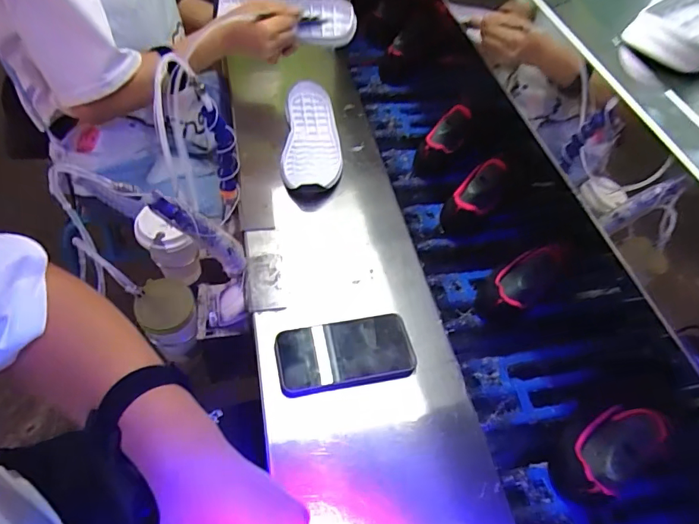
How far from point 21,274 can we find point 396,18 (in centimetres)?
107.9

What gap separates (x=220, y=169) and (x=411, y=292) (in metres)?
0.323

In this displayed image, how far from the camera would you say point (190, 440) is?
31.9 centimetres

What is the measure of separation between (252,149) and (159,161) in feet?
0.613

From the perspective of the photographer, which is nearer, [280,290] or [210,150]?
[280,290]

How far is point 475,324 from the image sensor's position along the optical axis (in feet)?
2.218

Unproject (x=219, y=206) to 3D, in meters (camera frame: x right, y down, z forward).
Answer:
(-0.246, -0.104, 0.856)

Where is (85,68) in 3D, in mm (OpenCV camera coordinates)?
(-346, -254, 593)

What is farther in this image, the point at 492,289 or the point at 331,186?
the point at 331,186

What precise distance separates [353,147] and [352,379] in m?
0.435

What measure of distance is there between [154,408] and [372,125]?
75.1 centimetres

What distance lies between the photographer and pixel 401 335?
1.870 ft

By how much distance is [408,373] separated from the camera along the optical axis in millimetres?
558

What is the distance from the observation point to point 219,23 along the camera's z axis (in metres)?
0.699

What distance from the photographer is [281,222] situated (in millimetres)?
686

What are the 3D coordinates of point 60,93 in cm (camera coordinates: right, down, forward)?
(-40.5, -23.6, 63.4)

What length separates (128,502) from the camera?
1.154 ft

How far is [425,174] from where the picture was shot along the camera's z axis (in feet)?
2.768

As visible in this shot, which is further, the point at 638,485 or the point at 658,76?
the point at 638,485

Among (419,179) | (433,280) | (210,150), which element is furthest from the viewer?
(210,150)

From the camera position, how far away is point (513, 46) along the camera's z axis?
2.767ft

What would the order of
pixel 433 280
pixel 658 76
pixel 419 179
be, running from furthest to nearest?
pixel 419 179, pixel 433 280, pixel 658 76

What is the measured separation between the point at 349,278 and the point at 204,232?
20.4 cm
